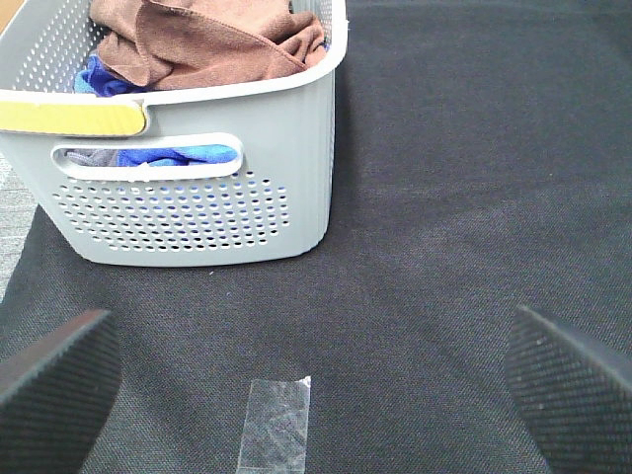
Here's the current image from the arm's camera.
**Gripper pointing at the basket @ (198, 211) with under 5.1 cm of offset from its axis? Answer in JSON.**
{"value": false}

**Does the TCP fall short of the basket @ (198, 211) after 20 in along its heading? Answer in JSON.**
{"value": false}

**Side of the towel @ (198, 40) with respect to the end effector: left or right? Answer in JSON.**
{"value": "left"}

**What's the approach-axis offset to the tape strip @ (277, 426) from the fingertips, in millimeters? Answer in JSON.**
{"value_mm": 167}

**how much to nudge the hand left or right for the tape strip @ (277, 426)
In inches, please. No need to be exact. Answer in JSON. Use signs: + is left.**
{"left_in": 1}

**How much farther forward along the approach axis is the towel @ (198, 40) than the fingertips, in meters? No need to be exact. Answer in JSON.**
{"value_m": 0.39}

